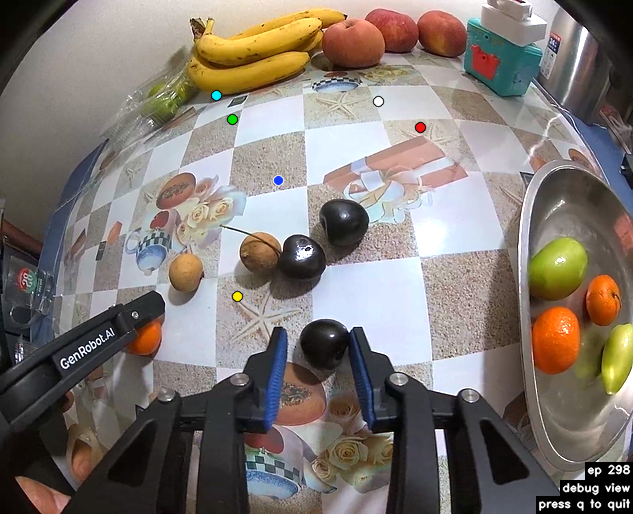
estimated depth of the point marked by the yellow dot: 15.2 cm
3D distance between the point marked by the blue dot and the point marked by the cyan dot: 21.4 cm
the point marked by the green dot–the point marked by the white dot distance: 14.9 cm
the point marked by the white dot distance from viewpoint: 17.7 cm
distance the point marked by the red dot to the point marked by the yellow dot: 19.2 cm
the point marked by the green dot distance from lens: 20.8 cm
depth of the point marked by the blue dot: 17.2 cm
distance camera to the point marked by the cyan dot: 24.6 cm
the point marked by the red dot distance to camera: 16.0 cm
